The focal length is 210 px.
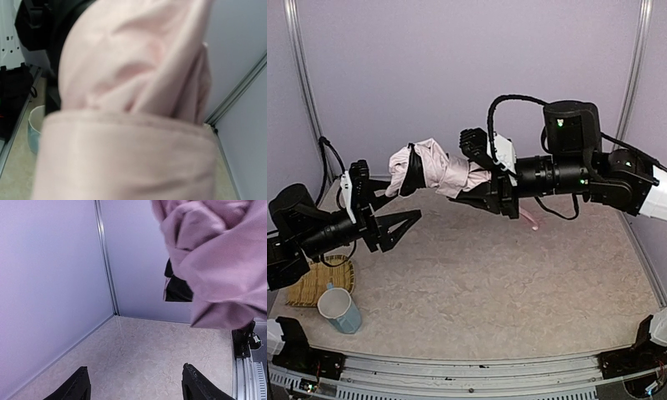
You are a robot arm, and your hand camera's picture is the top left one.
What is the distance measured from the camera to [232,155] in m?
0.782

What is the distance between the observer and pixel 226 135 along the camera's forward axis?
2.761 ft

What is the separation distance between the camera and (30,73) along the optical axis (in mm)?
472

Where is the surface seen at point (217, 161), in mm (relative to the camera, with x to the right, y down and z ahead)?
(318, 225, 737)

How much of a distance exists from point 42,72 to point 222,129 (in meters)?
0.761

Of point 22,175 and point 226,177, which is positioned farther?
point 226,177

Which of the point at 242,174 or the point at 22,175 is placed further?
the point at 242,174

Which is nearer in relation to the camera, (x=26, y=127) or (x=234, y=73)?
(x=26, y=127)

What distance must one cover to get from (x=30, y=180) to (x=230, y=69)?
76.4 cm

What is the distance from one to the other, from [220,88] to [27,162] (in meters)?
0.744

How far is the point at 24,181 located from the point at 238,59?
79.6cm

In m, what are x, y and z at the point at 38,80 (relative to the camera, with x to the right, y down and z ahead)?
(-0.307, -0.066, 0.671)

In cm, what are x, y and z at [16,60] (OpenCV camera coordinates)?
(-25.3, -8.7, 42.8)

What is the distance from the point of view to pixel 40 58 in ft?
2.292

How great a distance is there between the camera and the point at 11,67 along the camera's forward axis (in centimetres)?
42.3

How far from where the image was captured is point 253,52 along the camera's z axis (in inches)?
28.85

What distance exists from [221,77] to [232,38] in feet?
0.564

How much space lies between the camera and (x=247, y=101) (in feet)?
2.587

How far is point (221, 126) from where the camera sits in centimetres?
89.2

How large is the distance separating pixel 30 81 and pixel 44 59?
262 millimetres

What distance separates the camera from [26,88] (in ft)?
1.528
